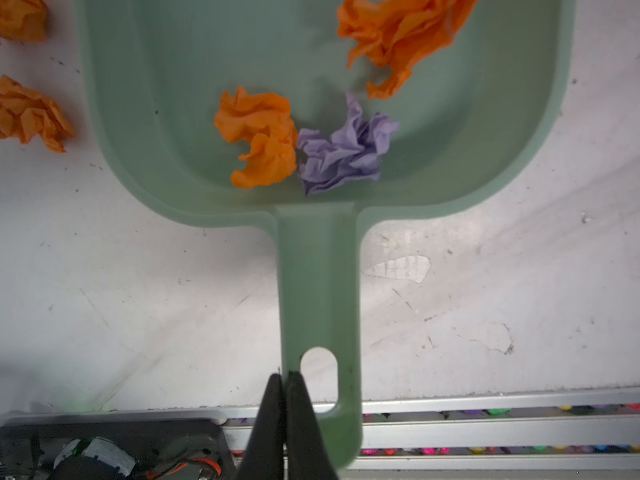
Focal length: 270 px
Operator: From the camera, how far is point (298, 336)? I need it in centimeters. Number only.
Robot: 9.1
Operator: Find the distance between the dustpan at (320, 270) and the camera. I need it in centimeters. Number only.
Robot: 8.9
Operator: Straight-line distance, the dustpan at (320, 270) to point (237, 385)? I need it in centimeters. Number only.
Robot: 12.0
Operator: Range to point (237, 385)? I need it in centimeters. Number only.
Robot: 16.6
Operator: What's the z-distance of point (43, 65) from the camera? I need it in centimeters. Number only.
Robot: 10.4
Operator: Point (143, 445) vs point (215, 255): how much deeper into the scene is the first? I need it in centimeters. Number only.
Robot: 4.6
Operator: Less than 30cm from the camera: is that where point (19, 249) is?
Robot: Yes.
